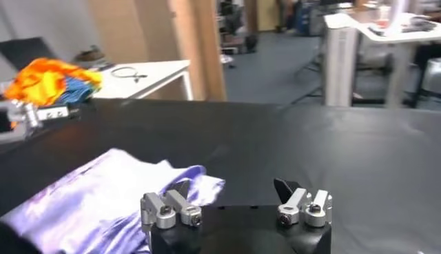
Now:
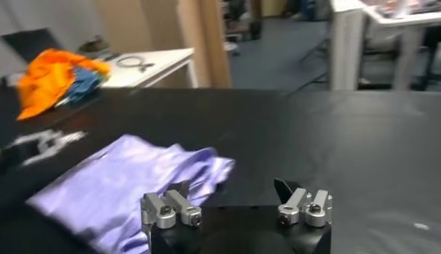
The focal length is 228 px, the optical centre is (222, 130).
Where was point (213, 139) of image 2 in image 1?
[204, 155]
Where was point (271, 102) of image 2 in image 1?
[264, 117]
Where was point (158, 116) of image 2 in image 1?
[149, 129]
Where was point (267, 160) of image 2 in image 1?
[259, 178]
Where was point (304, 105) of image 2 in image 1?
[299, 121]
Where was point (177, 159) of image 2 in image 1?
[166, 175]
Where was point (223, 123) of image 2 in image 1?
[215, 138]
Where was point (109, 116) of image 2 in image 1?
[98, 128]
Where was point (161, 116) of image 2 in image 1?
[152, 129]
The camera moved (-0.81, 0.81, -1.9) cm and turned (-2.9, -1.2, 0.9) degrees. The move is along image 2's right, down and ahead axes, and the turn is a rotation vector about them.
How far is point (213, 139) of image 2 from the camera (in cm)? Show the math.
Match in image 1: (204, 155)
Lens distortion: small
With the camera's turn undone = (204, 155) rotated by (2.9, 1.2, -0.9) degrees = (209, 144)
Disparity in y = 144 − 139 = 5 px, too small to triangulate
Depth ≈ 49.3 cm
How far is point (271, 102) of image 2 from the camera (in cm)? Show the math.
Match in image 1: (264, 117)
Lens distortion: small
With the camera's turn undone = (264, 117) rotated by (2.9, 1.2, -0.9) degrees = (269, 105)
Disparity in y = 105 − 102 = 3 px, too small to triangulate
Depth ≈ 59.2 cm
